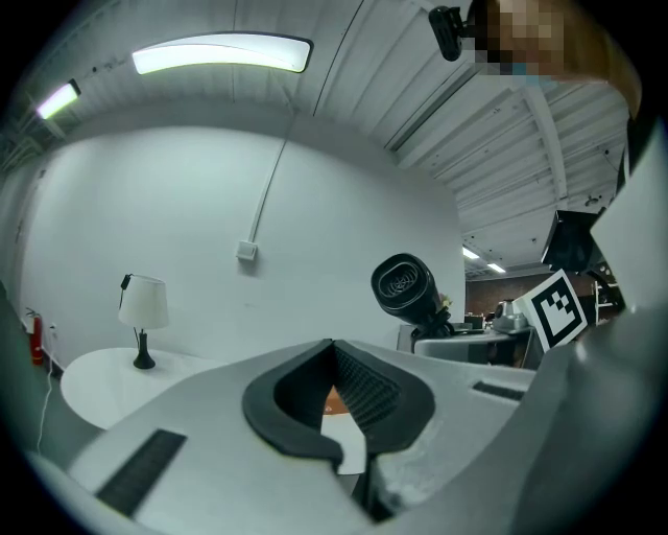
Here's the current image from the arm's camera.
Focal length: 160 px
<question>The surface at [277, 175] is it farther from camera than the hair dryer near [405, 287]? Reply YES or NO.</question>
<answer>YES</answer>
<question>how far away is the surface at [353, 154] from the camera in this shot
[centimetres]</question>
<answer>The camera is 111.3 cm from the surface at [353, 154].</answer>
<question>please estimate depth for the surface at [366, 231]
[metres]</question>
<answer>Maybe 1.042 m.</answer>
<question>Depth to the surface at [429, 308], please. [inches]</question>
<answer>It's roughly 6.4 in from the lens.</answer>
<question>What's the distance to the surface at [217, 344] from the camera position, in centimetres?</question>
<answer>I'd estimate 63.3 cm.</answer>
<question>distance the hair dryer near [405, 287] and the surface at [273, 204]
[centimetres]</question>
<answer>Approximately 88.7 cm.</answer>
